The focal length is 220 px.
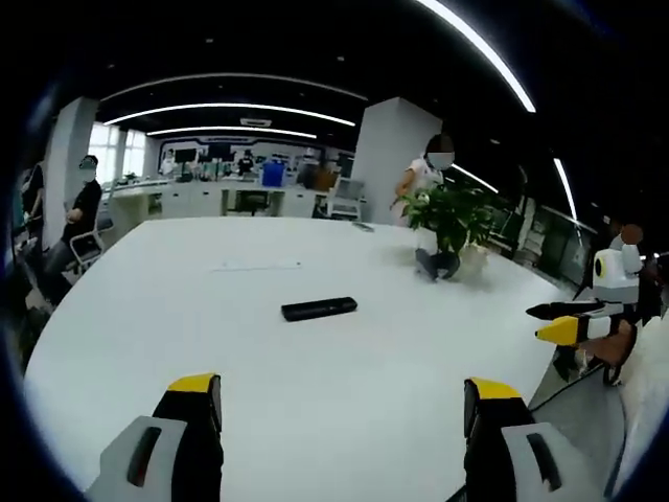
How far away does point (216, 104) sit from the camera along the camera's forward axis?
8.616 ft

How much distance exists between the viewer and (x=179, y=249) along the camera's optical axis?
0.528 m

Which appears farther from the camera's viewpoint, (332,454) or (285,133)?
(285,133)

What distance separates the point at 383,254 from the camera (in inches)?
30.61

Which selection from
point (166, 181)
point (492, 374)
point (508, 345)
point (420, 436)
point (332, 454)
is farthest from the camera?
point (166, 181)

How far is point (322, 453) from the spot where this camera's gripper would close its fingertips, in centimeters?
14.9

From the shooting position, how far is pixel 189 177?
10.929 ft

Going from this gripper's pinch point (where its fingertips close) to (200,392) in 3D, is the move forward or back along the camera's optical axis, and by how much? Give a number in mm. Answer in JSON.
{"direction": "back", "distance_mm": 53}

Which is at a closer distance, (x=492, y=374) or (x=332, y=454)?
(x=332, y=454)

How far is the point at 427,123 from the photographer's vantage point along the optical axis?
238.7cm

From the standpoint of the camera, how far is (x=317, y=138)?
449.6 centimetres

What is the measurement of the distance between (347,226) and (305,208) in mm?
1653

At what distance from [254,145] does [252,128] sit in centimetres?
43.8

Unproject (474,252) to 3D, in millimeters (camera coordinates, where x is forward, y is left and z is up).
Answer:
(657, -435, 49)

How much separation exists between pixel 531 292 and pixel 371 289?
0.794m

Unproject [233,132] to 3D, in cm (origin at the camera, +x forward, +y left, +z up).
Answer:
(378.3, 248.4, 299.2)

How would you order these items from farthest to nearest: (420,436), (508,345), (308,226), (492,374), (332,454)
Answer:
(308,226) > (508,345) > (492,374) > (420,436) > (332,454)

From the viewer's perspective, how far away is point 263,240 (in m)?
0.715

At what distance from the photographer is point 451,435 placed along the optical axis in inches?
7.56

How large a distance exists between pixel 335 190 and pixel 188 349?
2519mm

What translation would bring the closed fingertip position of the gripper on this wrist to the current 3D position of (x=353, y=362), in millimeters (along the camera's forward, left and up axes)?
(179, -15, -89)

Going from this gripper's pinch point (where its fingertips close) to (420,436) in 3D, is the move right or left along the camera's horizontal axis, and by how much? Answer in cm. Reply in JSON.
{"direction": "right", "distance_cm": 9.2}

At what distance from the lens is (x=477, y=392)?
0.078 m

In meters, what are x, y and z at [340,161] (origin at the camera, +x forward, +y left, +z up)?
(4.644, 0.117, 2.401)

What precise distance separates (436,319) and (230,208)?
10.745ft

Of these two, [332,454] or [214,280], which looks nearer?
[332,454]

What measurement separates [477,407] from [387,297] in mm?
432
